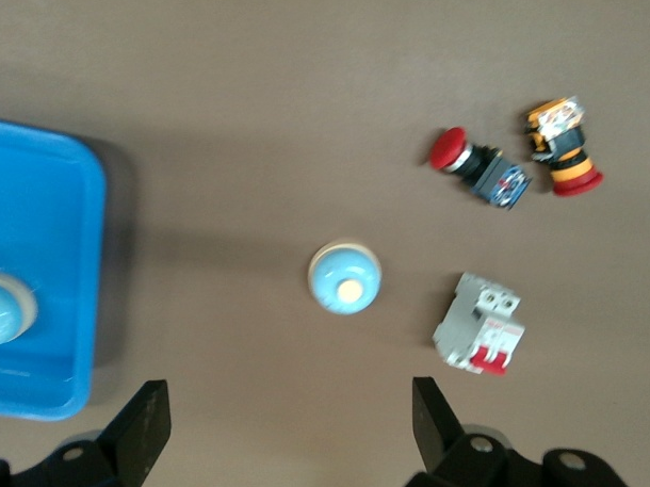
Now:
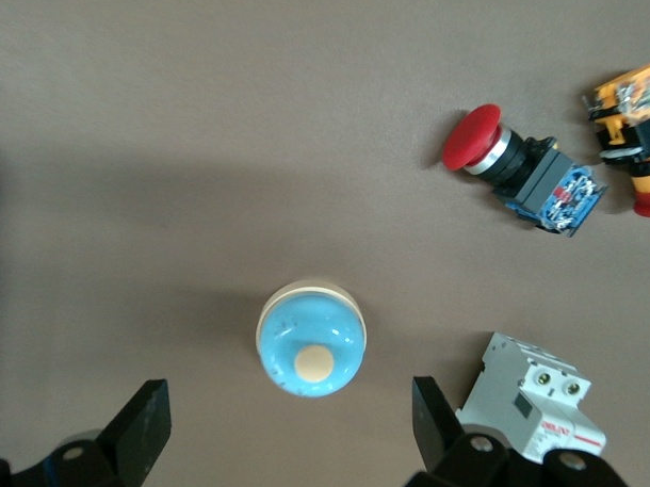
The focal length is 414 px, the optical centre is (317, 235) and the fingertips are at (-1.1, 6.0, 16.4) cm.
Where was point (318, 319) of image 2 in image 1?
[350, 265]
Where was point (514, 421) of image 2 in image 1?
[471, 324]
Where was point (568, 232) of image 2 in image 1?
[508, 207]
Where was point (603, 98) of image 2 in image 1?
[531, 121]
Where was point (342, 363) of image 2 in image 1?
[367, 292]
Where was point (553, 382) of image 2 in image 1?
[496, 300]
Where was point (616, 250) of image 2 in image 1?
[542, 218]
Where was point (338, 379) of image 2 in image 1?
[363, 302]
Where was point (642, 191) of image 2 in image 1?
[555, 180]
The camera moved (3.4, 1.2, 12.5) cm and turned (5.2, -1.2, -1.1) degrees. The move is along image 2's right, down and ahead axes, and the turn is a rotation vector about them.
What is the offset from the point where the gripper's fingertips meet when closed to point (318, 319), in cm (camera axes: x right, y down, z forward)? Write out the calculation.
In image 1: (350, 265)
Lens distortion: small
Without the rotation = (350, 265) rotated by (-5.2, 1.2, 1.1) degrees = (358, 304)
Parallax in x = 358 - 318 = 40 px
Pixels from centre = 358 - 317 = 41 px
Depth = (focal length * move right - pixels from centre * move ahead) / parallax = (414 * 3.4 - 41 * 12.5) / 40 = (1407.6 - 512.5) / 40 = 895.1 / 40 = 22.4 cm
Right of the camera = (x - centre x) * depth / focal length = (318 - 317) * 22.4 / 414 = 0.1 cm
Down from the camera = (y - centre y) * depth / focal length = (319 - 235) * 22.4 / 414 = 4.5 cm
From the fingertips = (right, down, depth) - fingertips = (0.1, 4.5, 22.4) - (-1.1, 6.0, 16.4) = (1.2, -1.5, 6.0) cm
Would the fingertips close on that exact spot? no
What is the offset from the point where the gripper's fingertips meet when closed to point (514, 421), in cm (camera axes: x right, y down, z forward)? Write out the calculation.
In image 1: (471, 324)
Lens distortion: small
Without the rotation = (471, 324) rotated by (-5.2, 1.2, 1.1) degrees = (483, 368)
Parallax in y = 368 - 421 = -53 px
Pixels from centre = 368 - 235 = 133 px
Depth = (focal length * move down - pixels from centre * move ahead) / parallax = (414 * 1.2 - 133 * 12.5) / (-53) = (496.8 - 1662.5) / (-53) = -1165.7 / (-53) = 22.0 cm
Right of the camera: about 10.5 cm
Down from the camera: about 10.0 cm
From the fingertips = (right, down, depth) - fingertips = (10.5, 10.0, 22.0) - (-1.1, 6.0, 16.4) = (11.6, 4.0, 5.6) cm
Would the fingertips close on that exact spot? no
